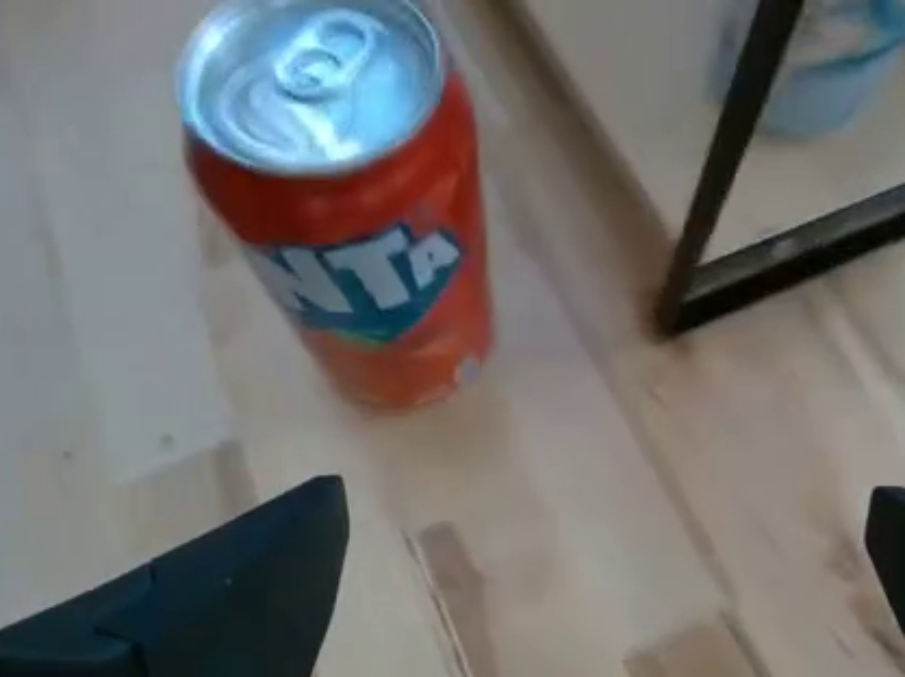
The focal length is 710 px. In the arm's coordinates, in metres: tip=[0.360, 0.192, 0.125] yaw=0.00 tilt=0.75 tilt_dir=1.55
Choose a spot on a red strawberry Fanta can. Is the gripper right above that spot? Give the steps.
Red strawberry Fanta can: at (348, 207)
Spot straight below the gripper: (582, 602)
Error right in the image ≈ -0.053 m
Error up in the image ≈ 0.067 m
Image right, in the arm's axes = (cos(yaw), sin(yaw)) = (cos(0.00), sin(0.00)) = (1.000, 0.000)
Image up, in the arm's axes = (-sin(yaw), cos(yaw)) = (0.000, 1.000)
Move = error right * image right + error up * image up = -0.053 * (1.000, 0.000) + 0.067 * (0.000, 1.000) = (-0.053, 0.067) m
New position = tip + move = (0.360, 0.192) + (-0.053, 0.067) = (0.307, 0.259) m
Distance to move = sqrt((-0.053)^2 + 0.067^2) = 0.085 m
Lined up (within 0.02 m)? 0.085 >= 0.02, so no
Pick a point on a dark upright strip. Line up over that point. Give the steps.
Dark upright strip: at (721, 176)
Spot straight below the gripper: (582, 602)
Error right in the image ≈ 0.033 m
Error up in the image ≈ 0.097 m
Image right, in the arm's axes = (cos(yaw), sin(yaw)) = (cos(0.00), sin(0.00)) = (1.000, 0.000)
Image up, in the arm's axes = (-sin(yaw), cos(yaw)) = (0.000, 1.000)
Move = error right * image right + error up * image up = 0.033 * (1.000, 0.000) + 0.097 * (0.000, 1.000) = (0.033, 0.097) m
New position = tip + move = (0.360, 0.192) + (0.033, 0.097) = (0.393, 0.289) m
Distance to move = sqrt(0.033^2 + 0.097^2) = 0.102 m
Lined up already (within 0.02 m)? 0.102 >= 0.02, so no
